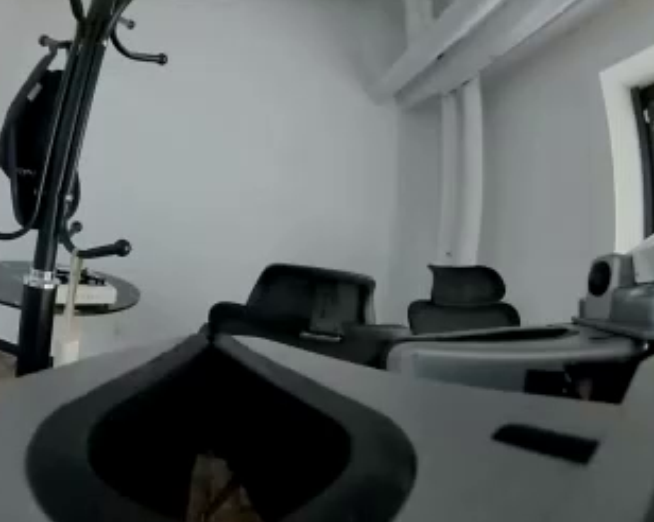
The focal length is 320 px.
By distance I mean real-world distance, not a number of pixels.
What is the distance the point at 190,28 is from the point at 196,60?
0.25 m

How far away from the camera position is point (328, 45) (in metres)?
1.77

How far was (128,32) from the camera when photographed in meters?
1.42

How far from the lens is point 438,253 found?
1.79 metres

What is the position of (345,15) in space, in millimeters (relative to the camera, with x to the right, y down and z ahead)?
(231, -1565, 1787)

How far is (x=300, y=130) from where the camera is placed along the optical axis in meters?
1.78

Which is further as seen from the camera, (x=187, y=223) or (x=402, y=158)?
(x=402, y=158)

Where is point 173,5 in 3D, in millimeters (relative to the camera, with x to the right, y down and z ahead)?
(-893, -1656, 1477)

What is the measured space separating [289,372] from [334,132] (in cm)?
191.0

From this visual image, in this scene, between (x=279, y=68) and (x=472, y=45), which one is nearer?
(x=472, y=45)

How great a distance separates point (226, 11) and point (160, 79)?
648 mm

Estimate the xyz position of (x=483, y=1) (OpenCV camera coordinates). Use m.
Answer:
(0.660, -0.884, 0.975)

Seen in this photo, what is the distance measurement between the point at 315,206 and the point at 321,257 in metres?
0.29

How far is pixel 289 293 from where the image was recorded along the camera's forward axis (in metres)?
0.83

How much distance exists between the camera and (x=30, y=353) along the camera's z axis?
0.32 m

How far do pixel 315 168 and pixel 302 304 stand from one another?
118.4cm

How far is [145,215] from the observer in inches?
62.20

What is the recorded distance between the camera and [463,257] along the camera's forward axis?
1632 millimetres

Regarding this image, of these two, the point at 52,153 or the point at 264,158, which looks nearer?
the point at 52,153

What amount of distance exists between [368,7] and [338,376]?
2453 mm

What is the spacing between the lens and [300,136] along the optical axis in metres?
1.78
